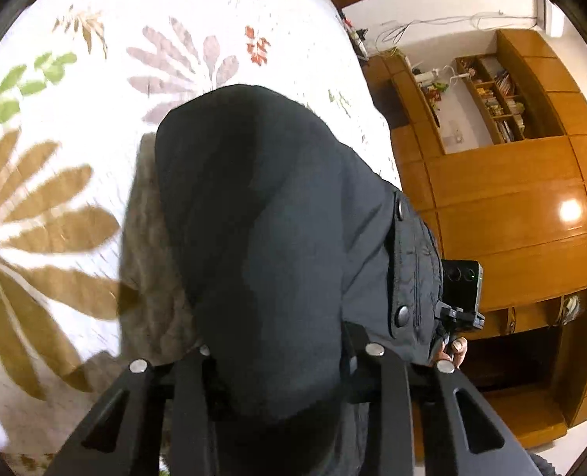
[request] Is the black pants near (275,225) at a shallower depth than the point at (392,309)? Return a boolean.
[reply] true
[request] Q: distance between the point at (457,164) and the black pants near (275,225)? No need to be exact. Don't use digits.
[reply] seventy-five inches
[request] Which is the far one, the point at (209,125) or the point at (275,77)?
[reply] the point at (275,77)
[request] distance from camera to the point at (398,70)? No need to be exact. Don't use digits.
[reply] sixty-six inches
